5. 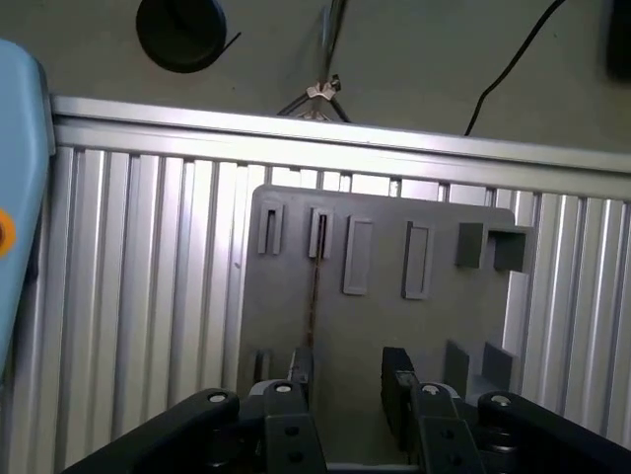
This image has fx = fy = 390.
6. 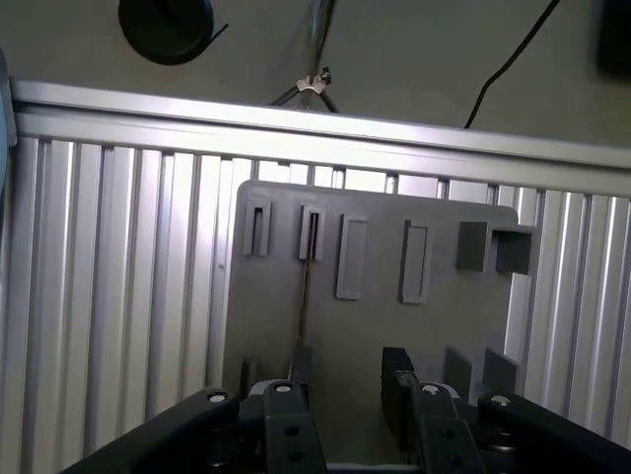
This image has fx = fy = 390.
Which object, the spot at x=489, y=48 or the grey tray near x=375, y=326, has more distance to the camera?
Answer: The spot at x=489, y=48 sits farther back.
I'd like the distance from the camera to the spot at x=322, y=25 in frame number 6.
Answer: It's roughly 107.1 cm from the lens.
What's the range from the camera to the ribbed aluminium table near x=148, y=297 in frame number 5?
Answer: Around 29.3 cm.
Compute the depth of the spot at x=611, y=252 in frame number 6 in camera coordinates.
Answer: Around 30.7 cm.
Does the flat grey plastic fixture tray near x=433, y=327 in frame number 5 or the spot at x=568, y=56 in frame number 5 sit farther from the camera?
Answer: Probably the spot at x=568, y=56 in frame number 5.
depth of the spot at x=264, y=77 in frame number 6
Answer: Roughly 105.9 cm.
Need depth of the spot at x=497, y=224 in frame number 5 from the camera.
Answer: Approximately 26.7 cm.
